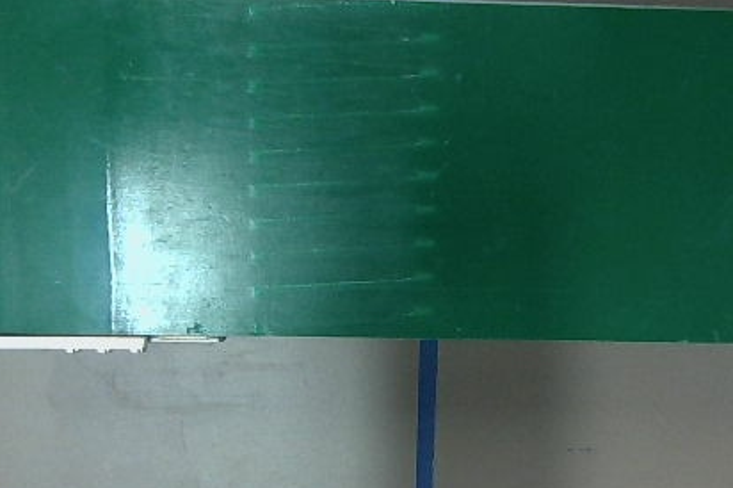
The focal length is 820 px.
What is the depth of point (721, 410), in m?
0.461
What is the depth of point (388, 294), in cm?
37.3
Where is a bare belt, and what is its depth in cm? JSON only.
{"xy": [451, 168], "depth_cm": 36.8}
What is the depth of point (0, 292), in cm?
36.2
